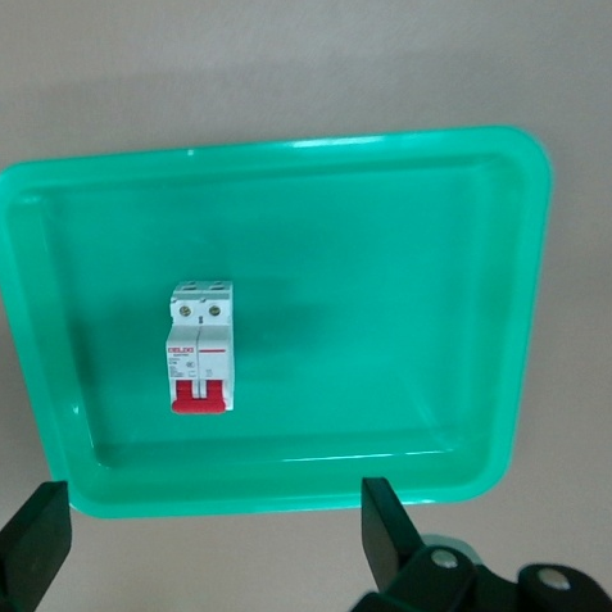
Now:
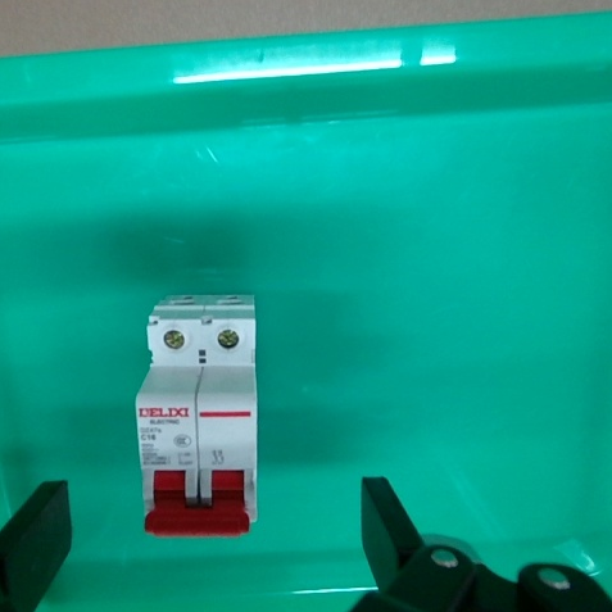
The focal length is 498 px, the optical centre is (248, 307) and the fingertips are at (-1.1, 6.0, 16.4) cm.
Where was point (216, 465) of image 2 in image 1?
[208, 377]
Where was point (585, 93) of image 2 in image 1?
[432, 164]
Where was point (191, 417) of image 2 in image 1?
[195, 352]
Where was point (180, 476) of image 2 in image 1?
[189, 383]
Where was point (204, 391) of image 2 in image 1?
[202, 339]
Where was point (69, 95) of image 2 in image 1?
[122, 176]
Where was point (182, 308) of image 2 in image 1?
[189, 292]
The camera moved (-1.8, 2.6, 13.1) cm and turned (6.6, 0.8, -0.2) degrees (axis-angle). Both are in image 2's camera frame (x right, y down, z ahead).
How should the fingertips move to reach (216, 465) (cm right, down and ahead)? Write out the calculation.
In image 1: (208, 377)
Lens distortion: small
With the camera's turn undone = (208, 377) rotated by (-6.6, -0.8, 0.2) degrees = (200, 437)
Disparity in y = 437 - 465 = -28 px
Pixels from centre = 437 - 307 = 130 px
Depth = (focal length * move down - pixels from centre * move ahead) / disparity = (498 * 2.6 - 130 * 13.1) / (-28) = (1294.8 - 1703) / (-28) = -408.2 / (-28) = 14.6 cm
Right of the camera = (x - centre x) * depth / focal length = (216 - 248) * 14.6 / 498 = -0.9 cm
Down from the camera = (y - centre y) * depth / focal length = (465 - 307) * 14.6 / 498 = 4.6 cm
From the fingertips = (right, down, depth) - fingertips = (-0.9, 4.6, 14.6) - (-1.1, 6.0, 16.4) = (0.2, -1.4, -1.8) cm
Between the fingers? maybe
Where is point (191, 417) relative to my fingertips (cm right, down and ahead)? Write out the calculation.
In image 1: (195, 352)
Lens distortion: small
With the camera's turn undone = (195, 352) rotated by (-6.6, -0.8, 0.2) degrees = (187, 411)
Disparity in y = 411 - 417 = -6 px, too small to triangulate
Estimated depth: about 14.8 cm
Right of the camera = (x - centre x) * depth / focal length = (191 - 248) * 14.8 / 498 = -1.7 cm
Down from the camera = (y - centre y) * depth / focal length = (417 - 307) * 14.8 / 498 = 3.3 cm
From the fingertips = (right, down, depth) - fingertips = (-1.7, 3.3, 14.8) - (-1.1, 6.0, 16.4) = (-0.6, -2.7, -1.6) cm
Between the fingers? no
